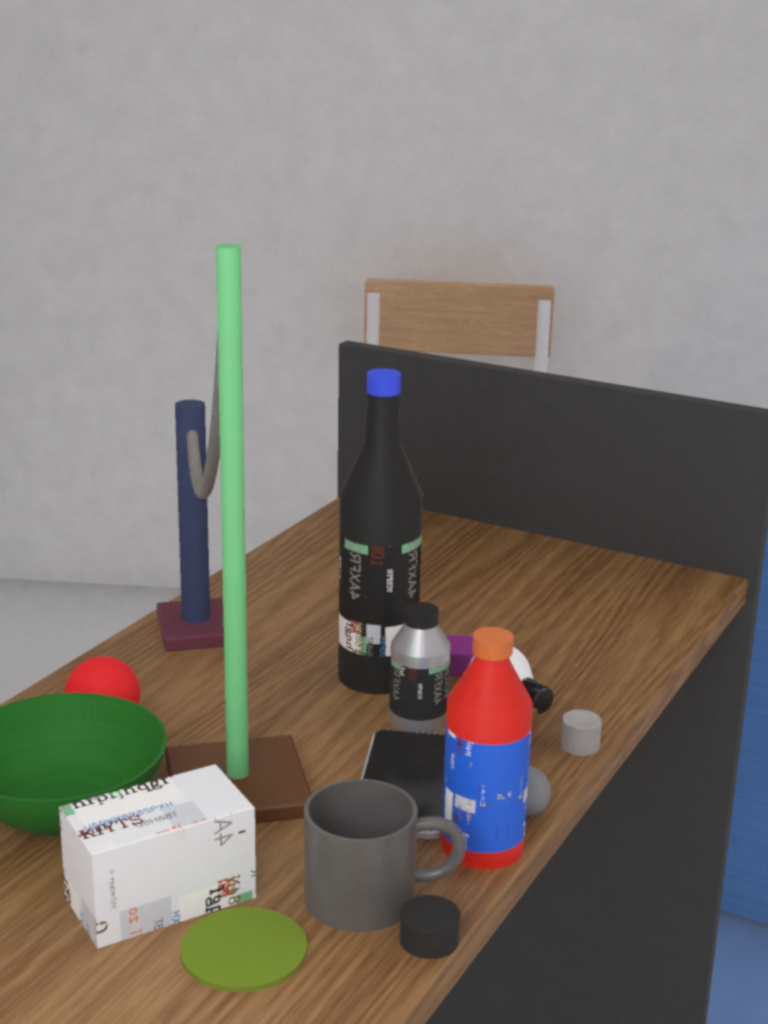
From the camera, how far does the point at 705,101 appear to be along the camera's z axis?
3.265 m

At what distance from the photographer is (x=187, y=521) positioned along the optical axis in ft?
4.786

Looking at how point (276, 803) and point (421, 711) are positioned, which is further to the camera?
point (421, 711)

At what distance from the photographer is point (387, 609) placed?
136.8 cm

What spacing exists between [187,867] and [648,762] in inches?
34.34

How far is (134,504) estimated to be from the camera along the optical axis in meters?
3.737

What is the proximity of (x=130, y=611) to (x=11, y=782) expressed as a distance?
247.2 centimetres

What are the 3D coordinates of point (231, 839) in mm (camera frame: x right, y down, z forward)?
(-110, 235, 1074)

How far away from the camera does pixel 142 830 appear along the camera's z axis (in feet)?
3.427

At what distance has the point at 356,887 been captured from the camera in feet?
3.464

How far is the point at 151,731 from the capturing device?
4.041 feet

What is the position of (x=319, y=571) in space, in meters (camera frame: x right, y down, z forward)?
(-0.072, 0.066, 1.661)

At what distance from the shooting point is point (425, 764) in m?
1.269

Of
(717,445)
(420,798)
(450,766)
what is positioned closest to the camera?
(450,766)

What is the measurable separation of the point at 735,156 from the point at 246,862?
2.598 m

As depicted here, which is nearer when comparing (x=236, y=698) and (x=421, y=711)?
(x=236, y=698)

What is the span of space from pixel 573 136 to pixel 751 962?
1.799 m
